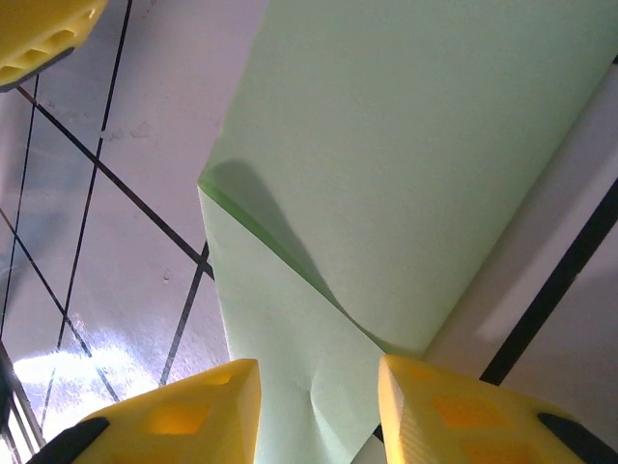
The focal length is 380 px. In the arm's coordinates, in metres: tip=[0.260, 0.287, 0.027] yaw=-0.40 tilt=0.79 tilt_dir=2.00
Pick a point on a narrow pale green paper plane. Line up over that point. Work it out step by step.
Narrow pale green paper plane: pixel (393, 128)
Going straight down, the gripper lands at: (354, 359)
Error right in the picture ≈ 0.016 m
Error up in the picture ≈ 0.062 m
Picture right, in the arm's axes = (cos(yaw), sin(yaw)) = (cos(-0.40), sin(-0.40)) = (0.921, -0.389)
Picture up, in the arm's axes = (-sin(yaw), cos(yaw)) = (0.389, 0.921)
Move = error right × picture right + error up × picture up = 0.016 × (0.921, -0.389) + 0.062 × (0.389, 0.921) = (0.039, 0.051) m
Target = tip + move = (0.260, 0.287) + (0.039, 0.051) = (0.299, 0.338) m
Length of the move = √(0.039² + 0.051²) = 0.064 m
Lined up before moving (within 0.02 m)? 0.064 ≥ 0.02, so no
